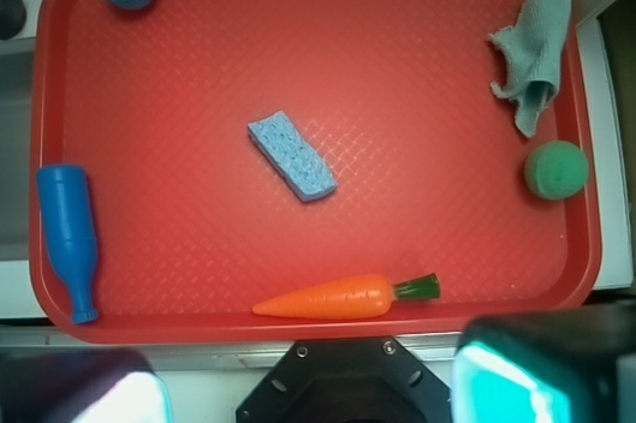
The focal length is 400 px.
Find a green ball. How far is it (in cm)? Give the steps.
Location: (554, 170)
Edge pixels: (524, 170), (588, 170)
Size in the image = 588 - 524 = 64 px
True size: about 4.2 cm
Depth = focal length * true size / size in the image = 400 * 4.2 / 64 = 26.2 cm
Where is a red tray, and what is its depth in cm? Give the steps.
Location: (309, 12)
Edge pixels: (31, 142), (592, 142)
Size in the image = 592 - 31 = 561 px
True size: about 40.5 cm
Depth = focal length * true size / size in the image = 400 * 40.5 / 561 = 28.9 cm
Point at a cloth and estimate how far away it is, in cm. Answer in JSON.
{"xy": [535, 51], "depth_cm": 27.0}
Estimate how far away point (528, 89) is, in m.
0.28
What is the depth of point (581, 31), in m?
0.31
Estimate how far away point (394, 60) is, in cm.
29.8
